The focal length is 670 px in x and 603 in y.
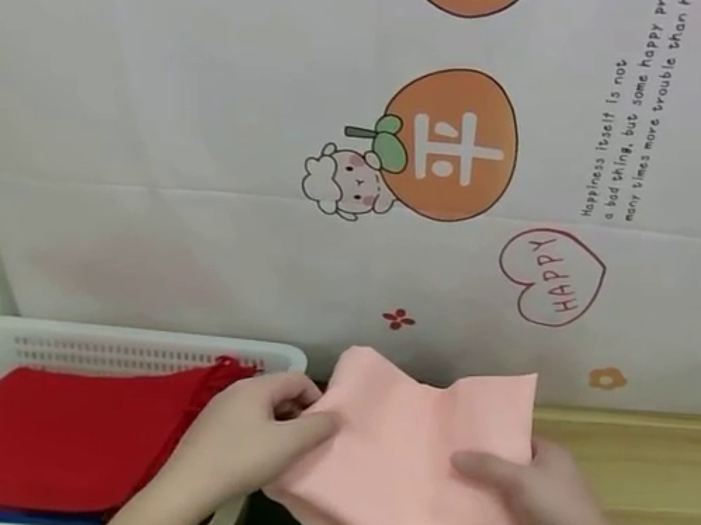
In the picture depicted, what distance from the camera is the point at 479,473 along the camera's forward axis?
0.51 meters

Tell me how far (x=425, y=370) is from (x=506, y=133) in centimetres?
33.5

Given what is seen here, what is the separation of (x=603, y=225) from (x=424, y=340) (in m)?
0.25

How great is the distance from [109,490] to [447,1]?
530 millimetres

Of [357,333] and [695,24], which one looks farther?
[357,333]

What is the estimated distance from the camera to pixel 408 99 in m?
0.58

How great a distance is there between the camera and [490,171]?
0.61 m

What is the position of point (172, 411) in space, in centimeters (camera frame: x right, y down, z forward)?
(-15.5, 15.1, 66.5)

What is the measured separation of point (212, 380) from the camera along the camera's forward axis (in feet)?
2.25

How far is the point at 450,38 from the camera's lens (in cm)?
54.7

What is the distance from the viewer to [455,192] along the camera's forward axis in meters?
0.63

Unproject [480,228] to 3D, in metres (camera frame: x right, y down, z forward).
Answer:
(0.127, -0.037, 0.648)

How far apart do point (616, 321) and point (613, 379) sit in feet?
0.32

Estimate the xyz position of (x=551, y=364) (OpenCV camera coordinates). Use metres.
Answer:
(0.230, 0.131, 0.742)

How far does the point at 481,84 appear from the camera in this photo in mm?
565

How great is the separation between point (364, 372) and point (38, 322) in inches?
14.62

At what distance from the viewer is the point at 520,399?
1.799 ft

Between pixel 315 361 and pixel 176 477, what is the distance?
330 millimetres

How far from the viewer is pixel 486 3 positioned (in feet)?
1.73
